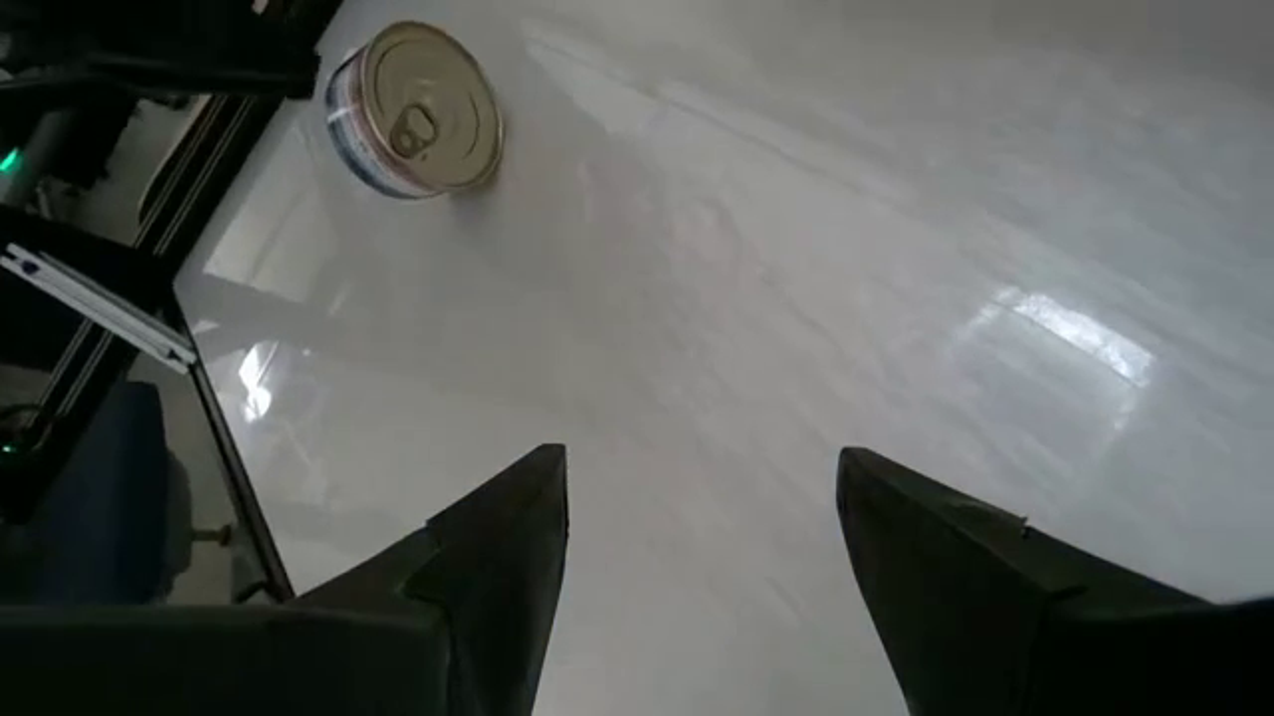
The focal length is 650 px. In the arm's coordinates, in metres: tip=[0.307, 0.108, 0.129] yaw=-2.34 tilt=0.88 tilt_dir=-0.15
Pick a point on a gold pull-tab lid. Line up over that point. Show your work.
Gold pull-tab lid: pixel (415, 110)
Spot straight below the gripper: (902, 519)
Gap right in the picture ~ -0.195 m
Gap up in the picture ~ 0.204 m
Picture right, in the arm's axes = (cos(yaw), sin(yaw)) = (cos(-2.34), sin(-2.34)) = (-0.696, -0.718)
Picture up, in the arm's axes = (-sin(yaw), cos(yaw)) = (0.718, -0.696)
Move = gap right * picture right + gap up * picture up = -0.195 * (-0.696, -0.718) + 0.204 * (0.718, -0.696) = (0.282, -0.002) m
Target = tip + move = (0.307, 0.108) + (0.282, -0.002) = (0.589, 0.106) m
Length of the move = sqrt(0.282**2 + (-0.002)**2) = 0.282 m
Lined up already (within 0.02 m)? 0.282 >= 0.02, so no
